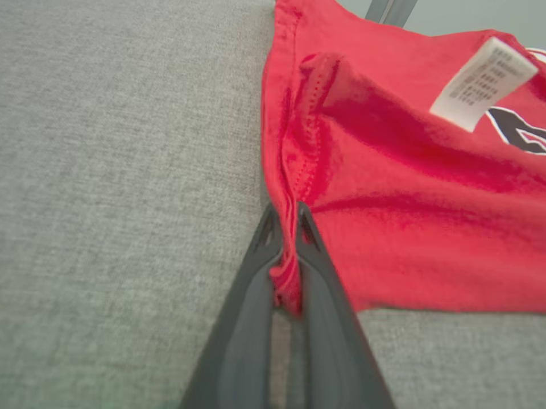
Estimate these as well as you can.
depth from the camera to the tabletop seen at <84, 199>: 89mm
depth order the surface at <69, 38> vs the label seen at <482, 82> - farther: the surface at <69, 38>
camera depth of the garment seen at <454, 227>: 104mm
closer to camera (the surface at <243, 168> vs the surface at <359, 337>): the surface at <359, 337>
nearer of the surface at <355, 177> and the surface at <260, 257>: the surface at <260, 257>
